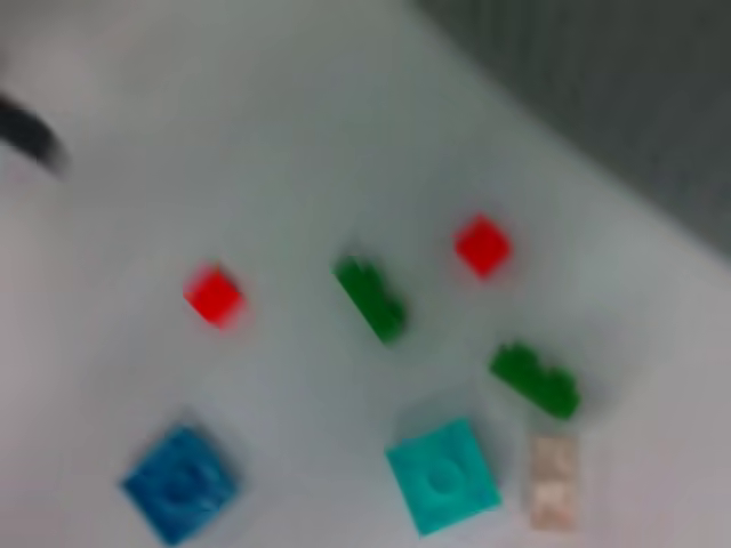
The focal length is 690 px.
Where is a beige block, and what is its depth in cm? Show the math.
Position in the image: (554, 481)
Edges: (529, 482), (578, 483)
Apparent size = √((578 - 529)² + (483 - 482)²) = 49 px
Actual size ≈ 1.6 cm
Depth = focal length × actual size / apparent size = 690 × 1.6 / 49 = 22.5 cm
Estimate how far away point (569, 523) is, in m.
0.237
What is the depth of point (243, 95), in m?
0.279
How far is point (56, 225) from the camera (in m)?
0.283
